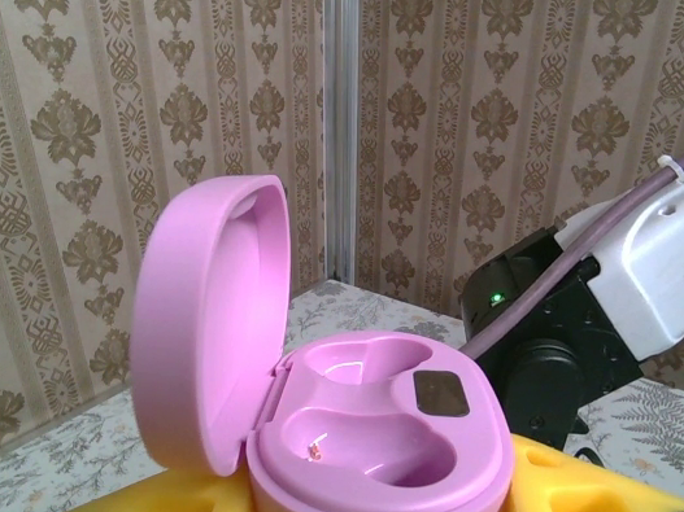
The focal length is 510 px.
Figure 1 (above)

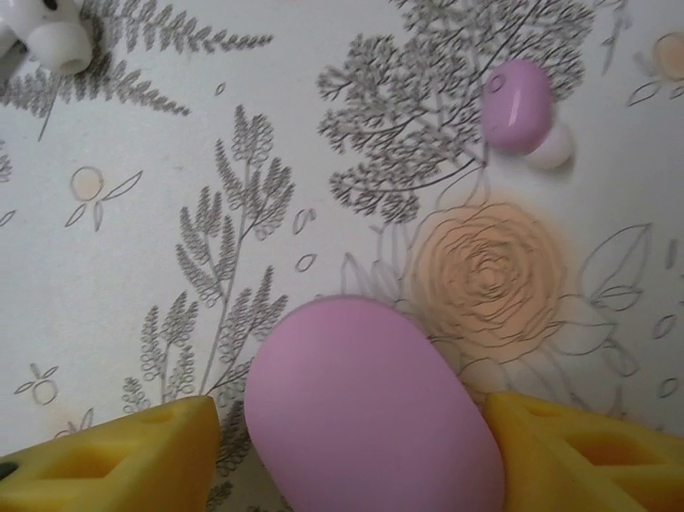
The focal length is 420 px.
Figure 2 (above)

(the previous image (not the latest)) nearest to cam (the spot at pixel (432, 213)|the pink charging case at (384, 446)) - the pink charging case at (384, 446)
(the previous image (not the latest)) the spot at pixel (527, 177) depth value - 696mm
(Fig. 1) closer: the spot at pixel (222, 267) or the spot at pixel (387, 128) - the spot at pixel (222, 267)
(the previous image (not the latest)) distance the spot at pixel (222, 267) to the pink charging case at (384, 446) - 40mm
